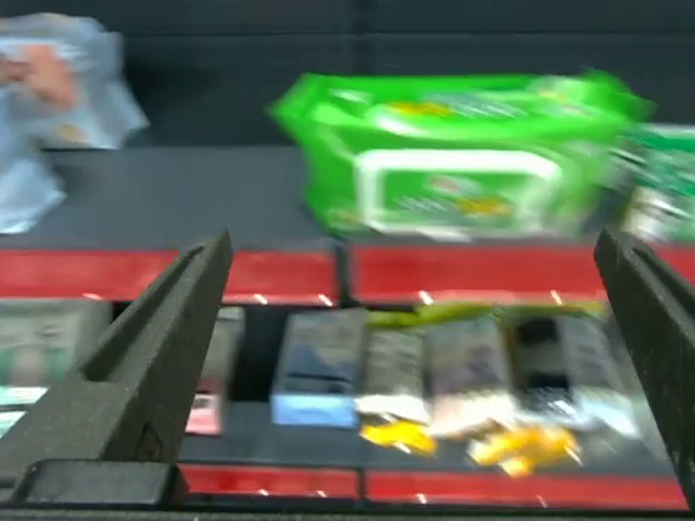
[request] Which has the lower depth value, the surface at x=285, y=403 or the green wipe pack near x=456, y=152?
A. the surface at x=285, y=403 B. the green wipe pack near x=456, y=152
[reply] B
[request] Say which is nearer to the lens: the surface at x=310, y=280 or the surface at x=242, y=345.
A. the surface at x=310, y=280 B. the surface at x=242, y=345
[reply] A
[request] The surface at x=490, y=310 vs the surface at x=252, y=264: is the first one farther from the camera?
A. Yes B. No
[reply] A
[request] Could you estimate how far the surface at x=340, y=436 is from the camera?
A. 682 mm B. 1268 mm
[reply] A
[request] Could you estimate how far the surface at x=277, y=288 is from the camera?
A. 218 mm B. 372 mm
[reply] B
